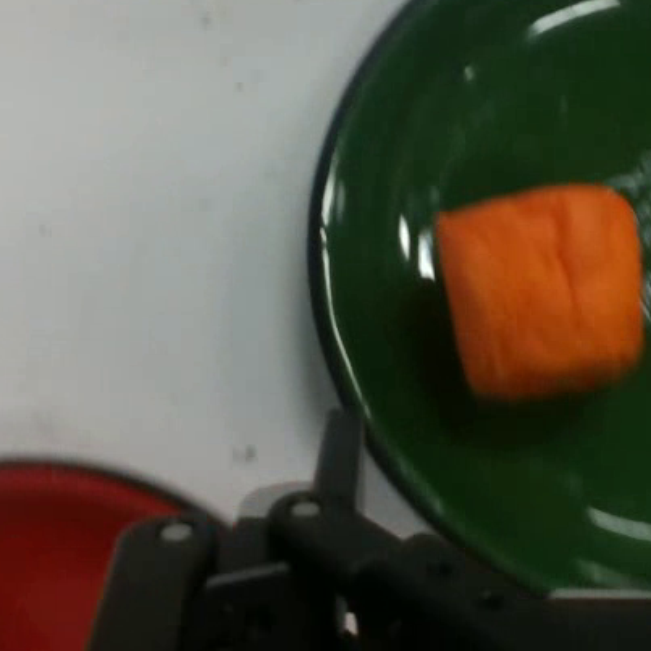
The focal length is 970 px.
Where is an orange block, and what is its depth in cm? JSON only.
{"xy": [540, 264], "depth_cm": 26.4}
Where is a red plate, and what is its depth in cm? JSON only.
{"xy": [5, 545], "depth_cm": 29.2}
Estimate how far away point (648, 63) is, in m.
0.323
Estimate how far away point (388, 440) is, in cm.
27.4
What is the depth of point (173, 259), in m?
0.329
